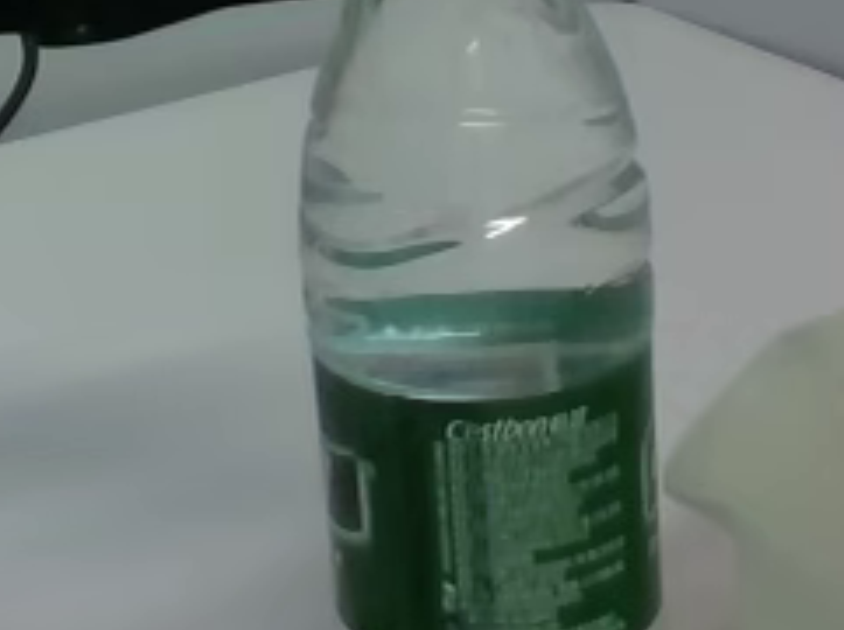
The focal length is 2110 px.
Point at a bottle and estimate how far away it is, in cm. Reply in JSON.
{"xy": [478, 288], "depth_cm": 34.6}
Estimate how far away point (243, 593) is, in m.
0.47
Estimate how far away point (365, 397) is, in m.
0.36
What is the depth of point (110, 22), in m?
0.35
